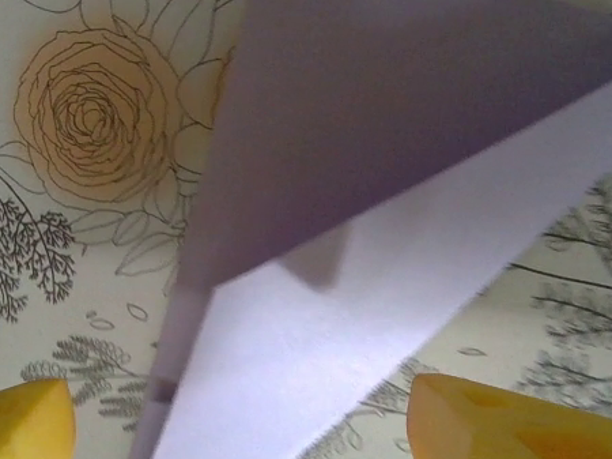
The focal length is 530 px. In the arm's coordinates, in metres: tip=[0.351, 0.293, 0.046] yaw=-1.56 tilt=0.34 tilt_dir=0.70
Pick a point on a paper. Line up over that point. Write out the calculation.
Paper: at (305, 331)
Where the gripper would land: (263, 347)
Gap right in the picture ≈ 0.009 m
Gap up in the picture ≈ 0.004 m
Picture right, in the arm's axes = (cos(yaw), sin(yaw)) = (cos(-1.56), sin(-1.56)) = (0.011, -1.000)
Picture up, in the arm's axes = (-sin(yaw), cos(yaw)) = (1.000, 0.011)
Move = gap right × picture right + gap up × picture up = 0.009 × (0.011, -1.000) + 0.004 × (1.000, 0.011) = (0.004, -0.009) m
Goal = tip + move = (0.351, 0.293) + (0.004, -0.009) = (0.355, 0.284) m
Distance to move = √(0.004² + (-0.009)²) = 0.010 m
Lined up before moving (within 0.02 m)? 0.010 < 0.02, so yes
